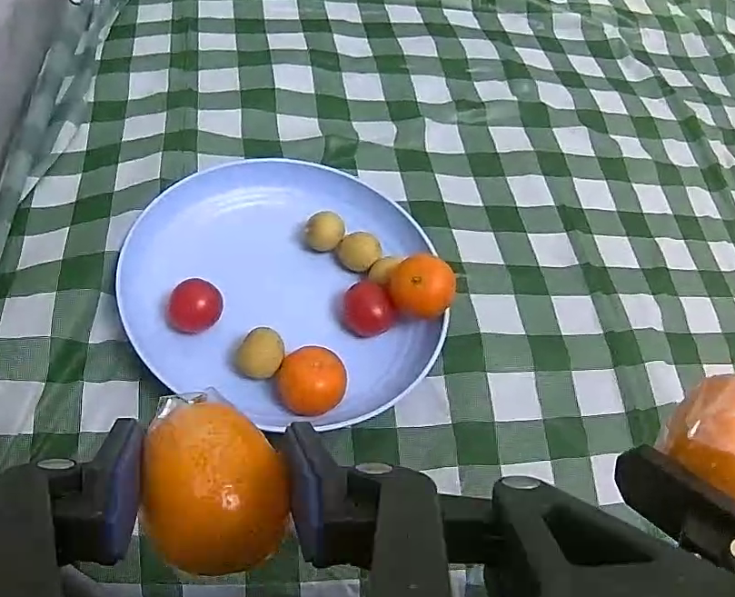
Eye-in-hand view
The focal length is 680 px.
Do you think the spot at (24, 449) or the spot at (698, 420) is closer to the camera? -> the spot at (698, 420)
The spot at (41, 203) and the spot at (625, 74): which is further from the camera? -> the spot at (625, 74)
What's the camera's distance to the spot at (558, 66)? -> ~616 mm
